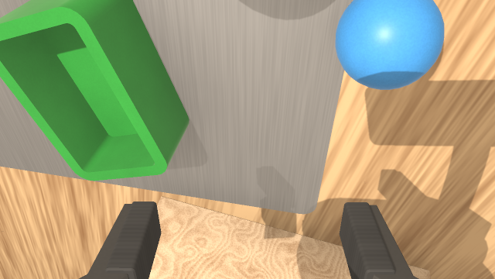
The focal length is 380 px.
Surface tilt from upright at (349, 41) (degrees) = 39°
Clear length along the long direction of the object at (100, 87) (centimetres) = 8 cm
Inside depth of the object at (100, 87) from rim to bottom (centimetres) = 3 cm
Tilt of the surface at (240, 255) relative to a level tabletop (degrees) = 90°
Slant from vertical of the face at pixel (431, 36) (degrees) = 41°
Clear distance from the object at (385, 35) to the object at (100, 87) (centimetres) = 10 cm
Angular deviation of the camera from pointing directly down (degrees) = 42°
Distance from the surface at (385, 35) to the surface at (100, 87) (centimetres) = 16 cm
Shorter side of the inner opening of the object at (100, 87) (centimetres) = 5 cm
